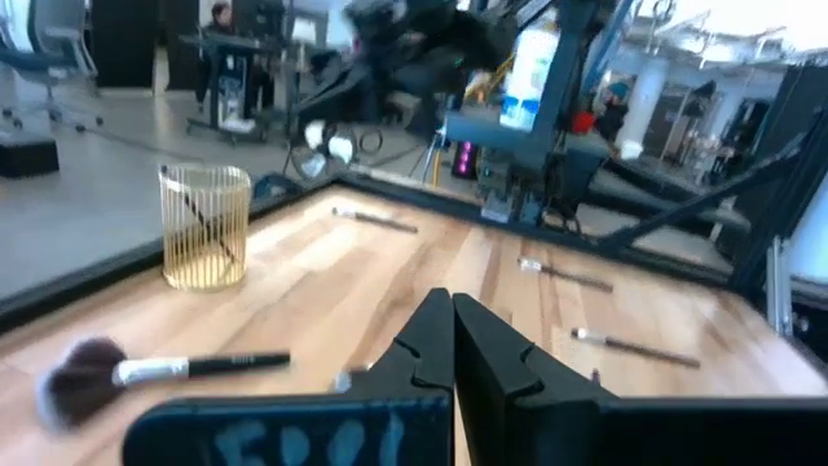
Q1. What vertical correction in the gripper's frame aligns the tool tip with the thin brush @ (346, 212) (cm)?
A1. Down by 8.6 centimeters.

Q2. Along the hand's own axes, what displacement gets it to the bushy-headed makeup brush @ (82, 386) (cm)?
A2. Left by 20.5 centimeters; down by 10.8 centimeters; forward by 9.8 centimeters.

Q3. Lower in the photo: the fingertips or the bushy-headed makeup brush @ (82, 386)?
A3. The bushy-headed makeup brush @ (82, 386).

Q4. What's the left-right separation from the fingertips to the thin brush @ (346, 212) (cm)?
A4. Left by 9.6 centimeters.

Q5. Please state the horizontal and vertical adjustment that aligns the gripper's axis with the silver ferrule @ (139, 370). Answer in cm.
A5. Left by 18.2 centimeters; down by 10.9 centimeters.

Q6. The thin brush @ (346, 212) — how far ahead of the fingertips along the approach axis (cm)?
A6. 37.5 centimeters.

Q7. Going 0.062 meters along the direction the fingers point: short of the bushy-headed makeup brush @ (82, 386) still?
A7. Yes.

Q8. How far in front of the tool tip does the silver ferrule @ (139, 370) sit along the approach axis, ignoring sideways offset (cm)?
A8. 11.4 centimeters.

